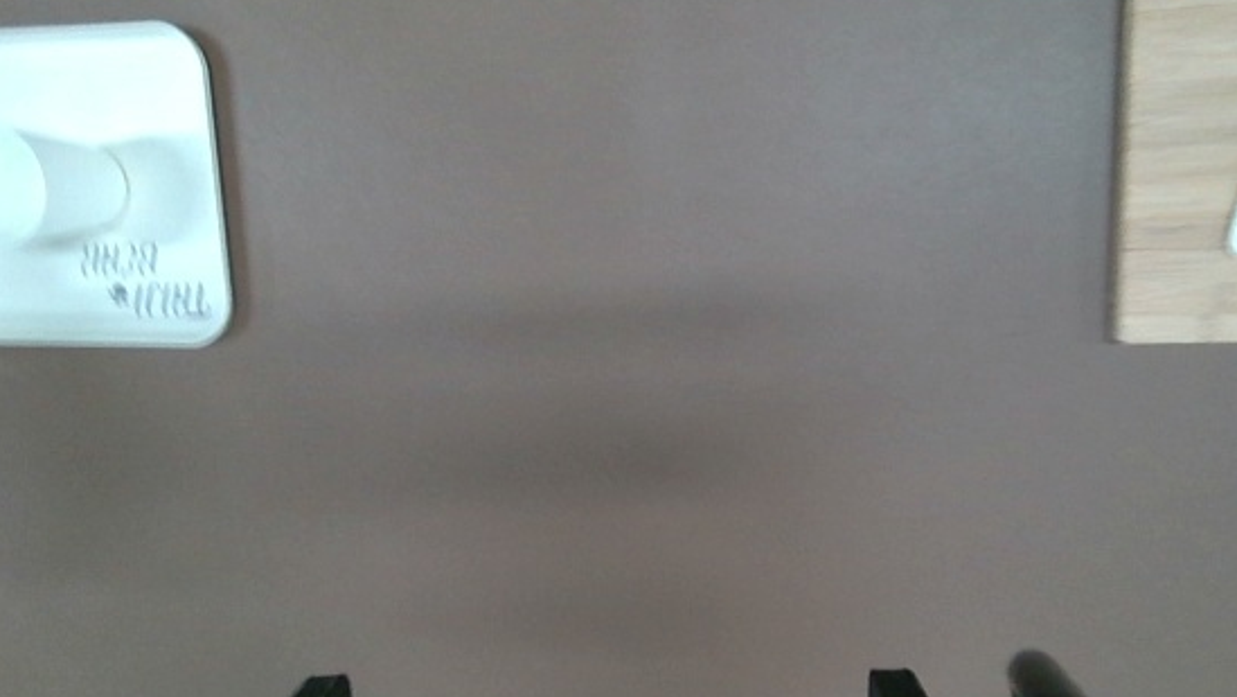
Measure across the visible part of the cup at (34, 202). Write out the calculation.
Physical span ≈ 6.7 cm
Edge pixels: (34, 136), (34, 242)
Span in pixels = 242 − 136 = 106 px
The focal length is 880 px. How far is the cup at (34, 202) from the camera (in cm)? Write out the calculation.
Distance = focal length × physical span ÷ span in pixels = 880 × 6.7 ÷ 106 = 55.6 cm
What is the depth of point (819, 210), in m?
0.54
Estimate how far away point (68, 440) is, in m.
0.67
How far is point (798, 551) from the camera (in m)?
0.58
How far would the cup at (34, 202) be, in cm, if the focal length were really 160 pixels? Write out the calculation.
Distance = focal length × physical span ÷ span in pixels = 160 × 6.7 ÷ 106 = 10.1 cm
